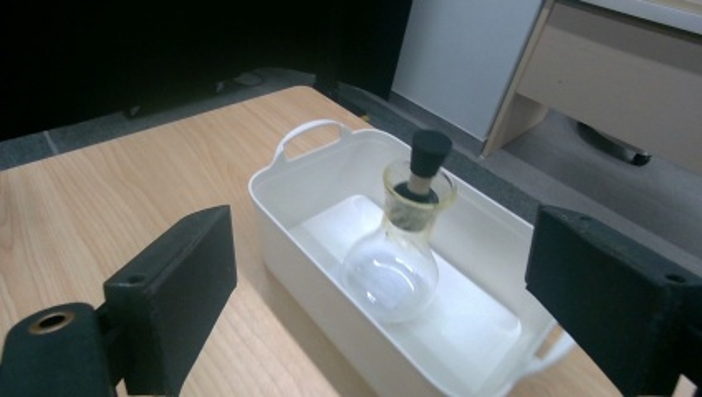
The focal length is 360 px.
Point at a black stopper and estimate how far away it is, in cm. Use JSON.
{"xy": [432, 144], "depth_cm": 23.5}
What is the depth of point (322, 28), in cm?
152.4
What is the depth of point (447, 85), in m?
1.63
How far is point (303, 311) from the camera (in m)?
0.33
